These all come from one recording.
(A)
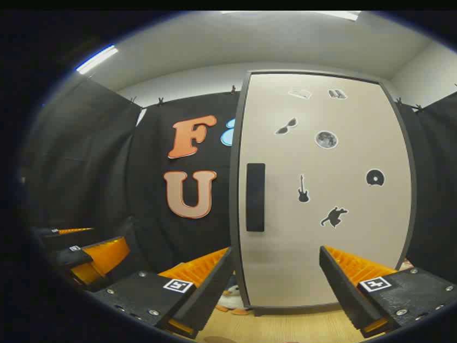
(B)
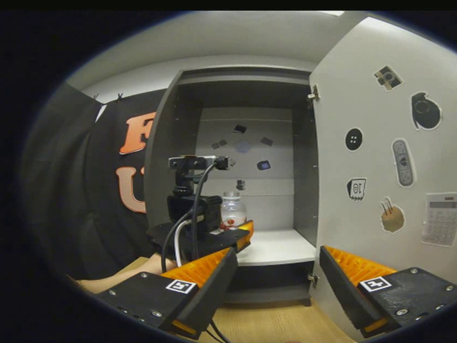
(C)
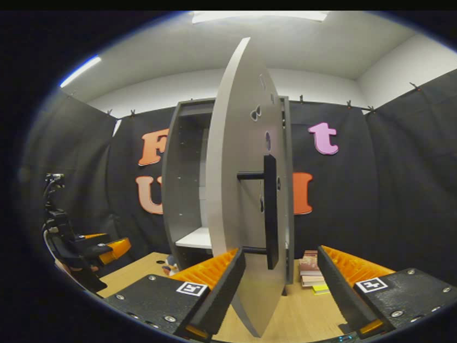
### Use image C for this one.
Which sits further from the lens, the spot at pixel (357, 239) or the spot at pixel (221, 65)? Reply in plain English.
I think the spot at pixel (221, 65).

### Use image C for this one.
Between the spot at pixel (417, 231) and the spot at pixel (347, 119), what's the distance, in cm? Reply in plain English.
About 96.4 cm apart.

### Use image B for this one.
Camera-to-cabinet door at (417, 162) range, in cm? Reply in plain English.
8.5 cm or so.

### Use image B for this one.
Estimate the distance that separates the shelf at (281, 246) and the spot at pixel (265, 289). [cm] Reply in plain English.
I'd say 21.2 cm.

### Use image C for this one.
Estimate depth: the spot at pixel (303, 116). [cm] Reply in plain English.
Approximately 104.9 cm.

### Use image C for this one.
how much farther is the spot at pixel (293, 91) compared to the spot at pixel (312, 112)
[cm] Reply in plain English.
Around 70.1 cm, I think.

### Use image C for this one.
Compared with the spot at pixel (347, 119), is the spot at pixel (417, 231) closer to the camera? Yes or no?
yes

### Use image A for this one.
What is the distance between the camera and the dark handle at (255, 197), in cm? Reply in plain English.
I'd say 30.7 cm.

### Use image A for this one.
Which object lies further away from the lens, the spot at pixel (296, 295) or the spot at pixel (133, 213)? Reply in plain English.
The spot at pixel (133, 213), it's more distant.

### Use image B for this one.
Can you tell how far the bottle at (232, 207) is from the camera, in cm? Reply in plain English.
The depth is 39.0 cm.

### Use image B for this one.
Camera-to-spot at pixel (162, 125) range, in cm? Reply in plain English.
Somewhere near 38.9 cm.

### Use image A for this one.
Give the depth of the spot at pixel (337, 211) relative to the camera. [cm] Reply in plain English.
Roughly 28.1 cm from the viewpoint.

